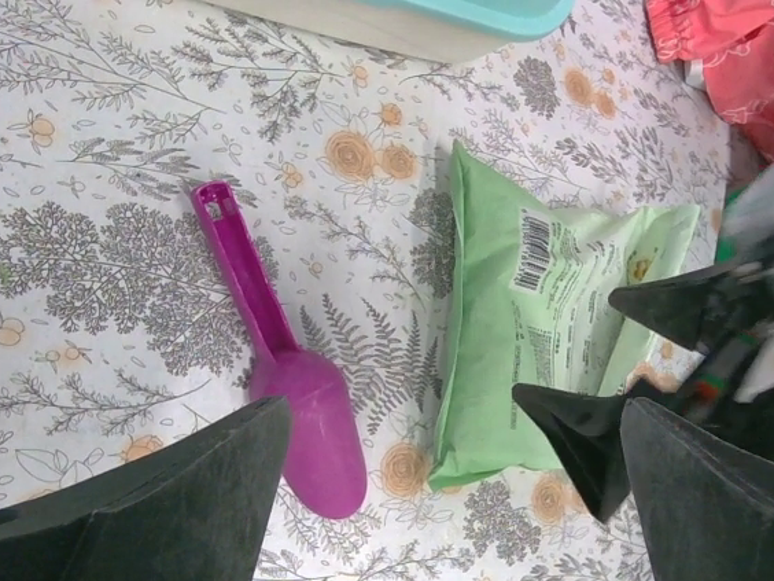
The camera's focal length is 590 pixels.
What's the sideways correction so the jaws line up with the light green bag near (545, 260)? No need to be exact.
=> right by 6 centimeters
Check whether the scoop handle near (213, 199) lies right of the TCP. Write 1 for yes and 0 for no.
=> 0
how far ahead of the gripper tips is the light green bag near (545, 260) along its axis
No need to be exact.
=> 26 centimeters
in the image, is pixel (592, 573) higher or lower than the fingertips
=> lower
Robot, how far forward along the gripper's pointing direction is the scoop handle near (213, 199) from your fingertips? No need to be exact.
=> 22 centimeters
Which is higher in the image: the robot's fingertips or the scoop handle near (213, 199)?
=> the scoop handle near (213, 199)
